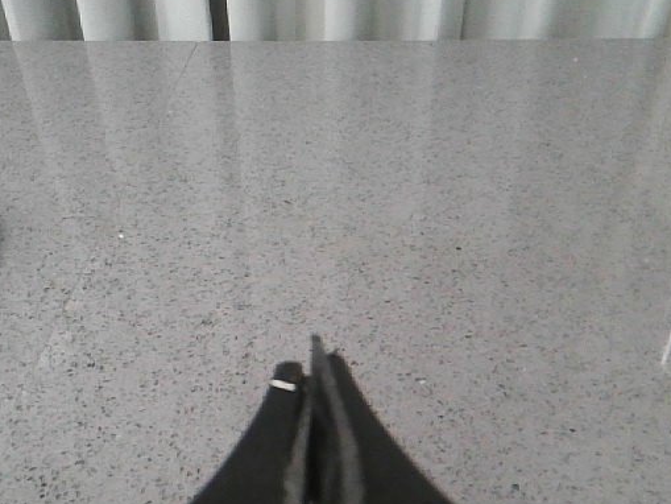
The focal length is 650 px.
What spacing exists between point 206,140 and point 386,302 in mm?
249

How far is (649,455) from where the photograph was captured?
29.7 cm

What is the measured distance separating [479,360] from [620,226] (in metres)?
0.172

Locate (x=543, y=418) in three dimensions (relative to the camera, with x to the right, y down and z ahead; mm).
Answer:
(97, 77, 312)

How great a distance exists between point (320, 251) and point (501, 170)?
0.575ft

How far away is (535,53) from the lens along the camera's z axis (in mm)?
723

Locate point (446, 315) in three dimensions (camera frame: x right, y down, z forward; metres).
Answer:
(0.062, 0.036, 0.368)

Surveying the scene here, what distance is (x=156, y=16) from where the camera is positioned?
2.493 feet

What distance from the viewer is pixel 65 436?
29.7 cm

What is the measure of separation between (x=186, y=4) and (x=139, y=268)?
0.446 m

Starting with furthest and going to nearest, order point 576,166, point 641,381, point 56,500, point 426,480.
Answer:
point 576,166 > point 641,381 > point 56,500 > point 426,480

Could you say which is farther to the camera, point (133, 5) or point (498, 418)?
point (133, 5)

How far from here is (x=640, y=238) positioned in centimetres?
43.4

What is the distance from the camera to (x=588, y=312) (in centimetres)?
37.4

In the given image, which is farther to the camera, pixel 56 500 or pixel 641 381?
pixel 641 381

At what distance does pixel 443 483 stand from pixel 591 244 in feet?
0.699

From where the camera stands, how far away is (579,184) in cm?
49.1

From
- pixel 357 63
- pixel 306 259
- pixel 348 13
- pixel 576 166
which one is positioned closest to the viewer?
pixel 306 259

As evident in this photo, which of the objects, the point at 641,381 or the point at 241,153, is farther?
the point at 241,153

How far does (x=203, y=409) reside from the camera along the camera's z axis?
0.311m

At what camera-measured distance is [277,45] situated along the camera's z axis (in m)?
0.742

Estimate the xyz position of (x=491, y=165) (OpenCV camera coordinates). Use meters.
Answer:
(0.121, -0.067, 0.512)

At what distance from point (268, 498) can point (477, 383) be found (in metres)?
0.270
